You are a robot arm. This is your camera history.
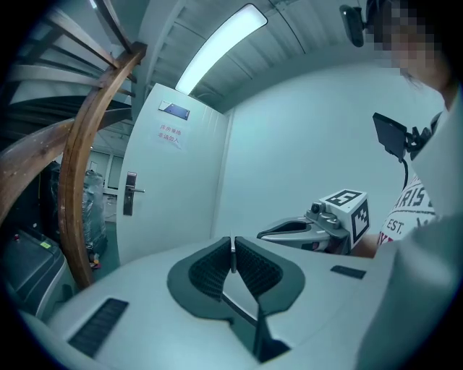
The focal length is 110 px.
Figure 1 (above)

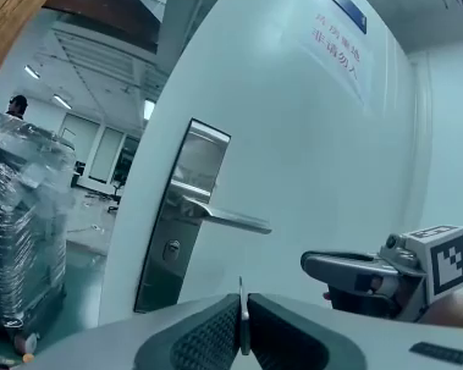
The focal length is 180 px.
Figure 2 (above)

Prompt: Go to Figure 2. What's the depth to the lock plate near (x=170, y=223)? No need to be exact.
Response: 11 inches

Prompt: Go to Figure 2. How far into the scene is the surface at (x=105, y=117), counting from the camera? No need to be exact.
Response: 158 inches

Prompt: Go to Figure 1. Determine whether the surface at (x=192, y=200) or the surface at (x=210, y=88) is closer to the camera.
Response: the surface at (x=192, y=200)

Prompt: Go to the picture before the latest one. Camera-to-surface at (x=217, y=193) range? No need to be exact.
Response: 47 inches

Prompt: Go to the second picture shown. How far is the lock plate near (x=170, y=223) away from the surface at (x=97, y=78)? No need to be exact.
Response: 147 inches

